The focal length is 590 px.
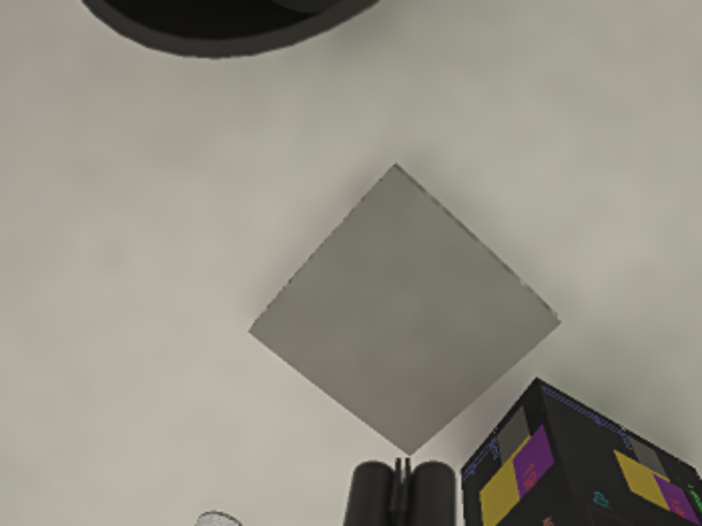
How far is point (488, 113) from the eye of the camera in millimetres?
161

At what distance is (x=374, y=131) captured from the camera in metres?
0.167

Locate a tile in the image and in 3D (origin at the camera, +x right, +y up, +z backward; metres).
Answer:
(404, 314), at (0.016, -0.015, -0.176)

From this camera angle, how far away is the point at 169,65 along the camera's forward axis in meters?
0.168

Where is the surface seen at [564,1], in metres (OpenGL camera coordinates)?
(0.057, 0.075, -0.148)

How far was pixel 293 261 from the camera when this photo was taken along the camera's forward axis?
18.3cm

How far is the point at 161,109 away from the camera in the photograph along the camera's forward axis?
173mm

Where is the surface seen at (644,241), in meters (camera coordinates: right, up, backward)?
(0.090, 0.008, -0.166)

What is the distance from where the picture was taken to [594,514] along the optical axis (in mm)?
125

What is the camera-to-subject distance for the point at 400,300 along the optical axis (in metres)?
0.175

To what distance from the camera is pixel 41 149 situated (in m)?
0.181
